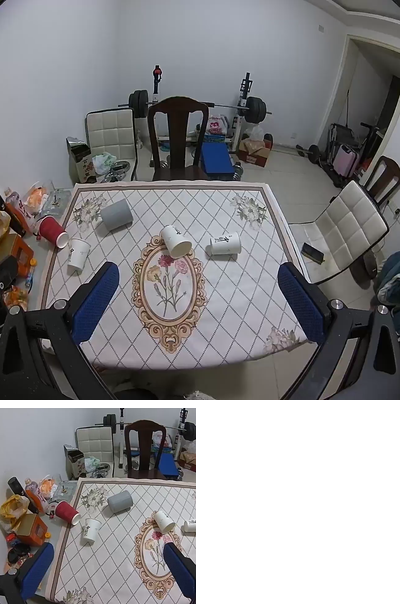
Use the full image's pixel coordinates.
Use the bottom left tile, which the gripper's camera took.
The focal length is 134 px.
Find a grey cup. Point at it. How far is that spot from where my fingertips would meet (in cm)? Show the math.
Where the fingertips would meet: at (107, 538), depth ~ 13.1 cm
Grey cup: at (120, 501), depth ~ 59.9 cm
Forward = object depth - fingertip depth = 59.9 - 13.1 = 46.8 cm
Right of the fingertips ~ 5.7 cm
Down from the fingertips ~ -4.8 cm
Distance = sqrt(forward**2 + right**2 + down**2) = sqrt(46.8**2 + 5.7**2 + (-4.8)**2) = 47.4 cm
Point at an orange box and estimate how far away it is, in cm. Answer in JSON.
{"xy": [31, 529], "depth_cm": 48.2}
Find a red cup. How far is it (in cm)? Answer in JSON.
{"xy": [66, 512], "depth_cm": 58.8}
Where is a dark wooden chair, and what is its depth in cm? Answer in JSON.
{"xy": [144, 447], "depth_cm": 119.1}
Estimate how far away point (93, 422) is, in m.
1.928
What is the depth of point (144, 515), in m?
0.625
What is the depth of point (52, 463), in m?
0.942
